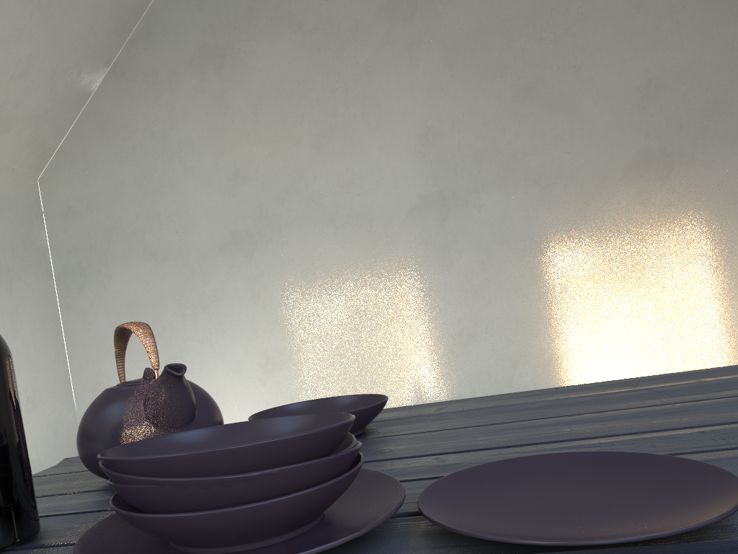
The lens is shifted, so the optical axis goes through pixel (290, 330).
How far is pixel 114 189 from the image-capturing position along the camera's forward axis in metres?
4.52

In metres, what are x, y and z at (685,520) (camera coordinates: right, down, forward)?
(0.25, 0.12, 0.41)

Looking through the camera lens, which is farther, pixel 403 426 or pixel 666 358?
pixel 666 358

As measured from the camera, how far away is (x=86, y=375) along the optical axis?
462cm

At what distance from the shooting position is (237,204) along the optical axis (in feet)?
14.2

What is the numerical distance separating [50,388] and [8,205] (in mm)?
1275

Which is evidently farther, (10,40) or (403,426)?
(10,40)

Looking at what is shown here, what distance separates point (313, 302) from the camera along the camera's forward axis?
4.23 meters

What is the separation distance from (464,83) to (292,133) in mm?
1141

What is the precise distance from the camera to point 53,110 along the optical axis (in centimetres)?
431

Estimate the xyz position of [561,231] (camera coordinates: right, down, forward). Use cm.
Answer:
(167, -61, 388)

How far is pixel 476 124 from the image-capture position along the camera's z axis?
13.0 feet

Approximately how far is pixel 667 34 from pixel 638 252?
4.21ft

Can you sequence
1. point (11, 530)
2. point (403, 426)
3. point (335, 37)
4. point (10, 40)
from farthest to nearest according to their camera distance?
point (335, 37) → point (10, 40) → point (403, 426) → point (11, 530)

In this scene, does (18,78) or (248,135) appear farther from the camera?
(248,135)

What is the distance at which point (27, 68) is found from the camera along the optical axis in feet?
12.7

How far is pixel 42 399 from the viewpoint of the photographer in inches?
168

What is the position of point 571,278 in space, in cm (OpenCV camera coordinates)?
(173, -32, 388)

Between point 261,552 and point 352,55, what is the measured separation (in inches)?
163

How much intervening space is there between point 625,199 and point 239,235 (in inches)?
95.6

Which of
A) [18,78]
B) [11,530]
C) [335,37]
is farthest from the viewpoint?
[335,37]

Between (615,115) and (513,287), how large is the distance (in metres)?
1.18

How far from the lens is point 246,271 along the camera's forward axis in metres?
4.33
